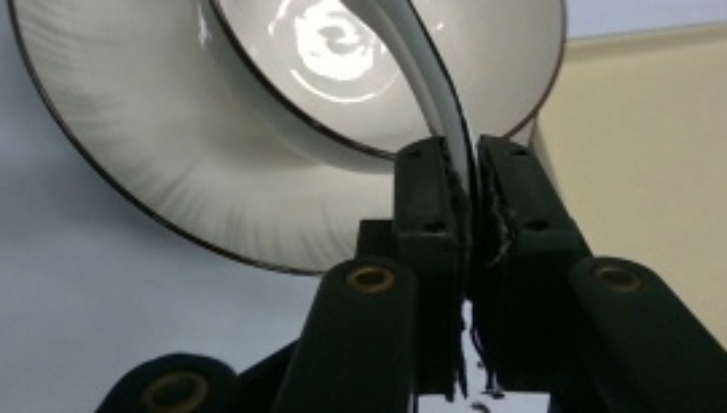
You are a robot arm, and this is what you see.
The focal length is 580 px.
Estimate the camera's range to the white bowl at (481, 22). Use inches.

It's 7.7 inches away.

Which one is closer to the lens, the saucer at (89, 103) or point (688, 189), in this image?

It's the saucer at (89, 103).

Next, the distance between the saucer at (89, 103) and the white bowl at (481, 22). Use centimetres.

I get 12.5 centimetres.

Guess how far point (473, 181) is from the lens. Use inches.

The depth is 4.0 inches.

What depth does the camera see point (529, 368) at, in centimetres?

8.4 centimetres.

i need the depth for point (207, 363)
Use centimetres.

Estimated at 6.4 centimetres.

